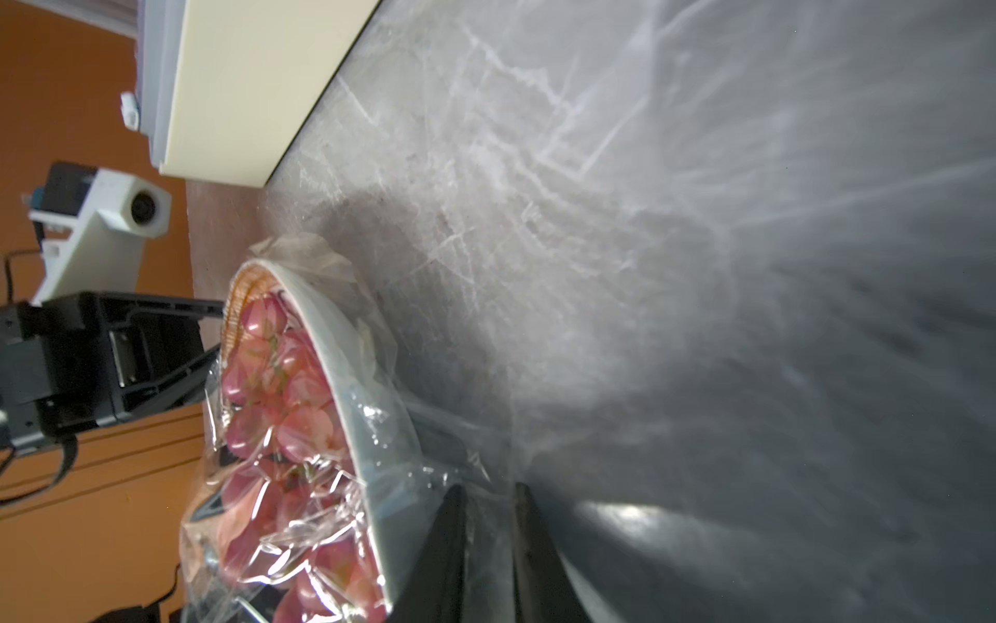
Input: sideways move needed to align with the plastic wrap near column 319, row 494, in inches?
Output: 2.2 inches left.
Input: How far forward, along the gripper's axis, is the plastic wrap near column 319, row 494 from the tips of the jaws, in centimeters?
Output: 1.4 centimeters.
